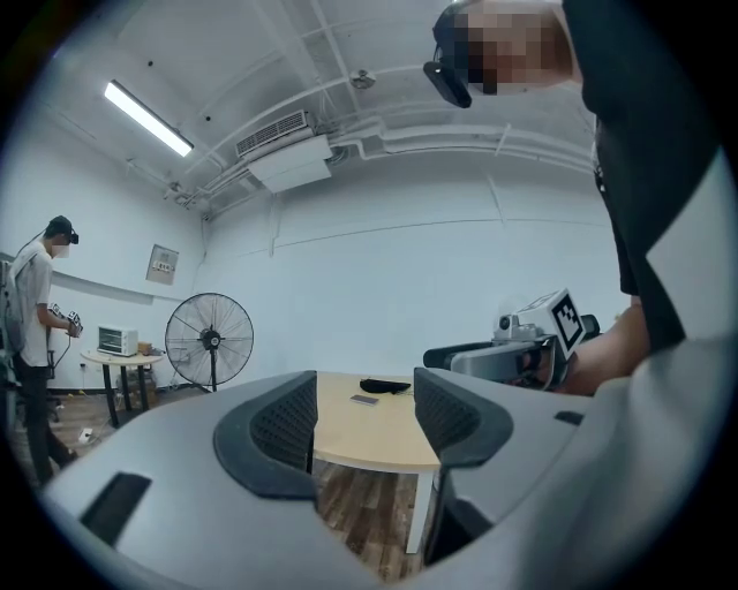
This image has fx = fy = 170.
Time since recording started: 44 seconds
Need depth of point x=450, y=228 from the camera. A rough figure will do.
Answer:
Looks like 160 centimetres.
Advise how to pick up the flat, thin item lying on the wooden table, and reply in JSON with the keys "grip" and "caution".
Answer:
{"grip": "Close the jaws gently on its opposite long edges", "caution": "Avoid pressing down hard on its flat face"}
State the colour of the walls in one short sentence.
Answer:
The walls are white.
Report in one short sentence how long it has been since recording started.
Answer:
It has been 44 seconds since recording started.
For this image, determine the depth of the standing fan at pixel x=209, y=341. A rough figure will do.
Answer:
That's 113 centimetres.
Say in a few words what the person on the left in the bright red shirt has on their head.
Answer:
A black cap and headset; the shirt is white.
